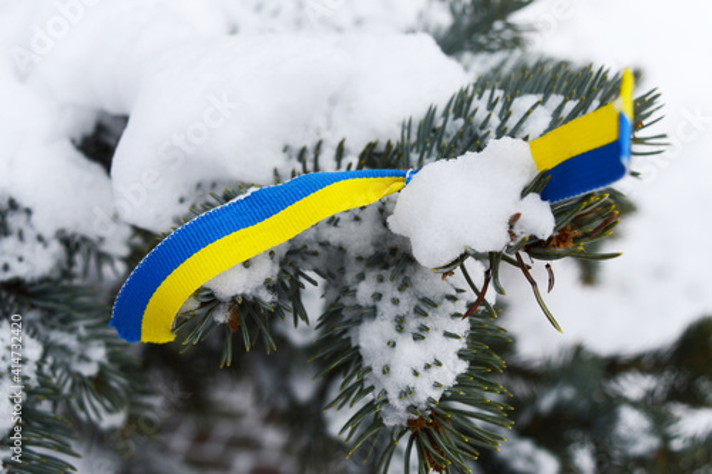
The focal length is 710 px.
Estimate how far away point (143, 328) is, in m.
0.250
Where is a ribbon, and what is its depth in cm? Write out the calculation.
Location: (336, 194)
Edge pixels: (123, 288), (631, 121)
Span in pixels = √((631 − 123)² + (288 − 121)²) = 535 px
Physical span ≈ 18.0 cm
Depth = focal length × physical span / span in pixels = 710 × 18.0 / 535 = 23.9 cm
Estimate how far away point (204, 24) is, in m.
0.337
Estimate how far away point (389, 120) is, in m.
0.293
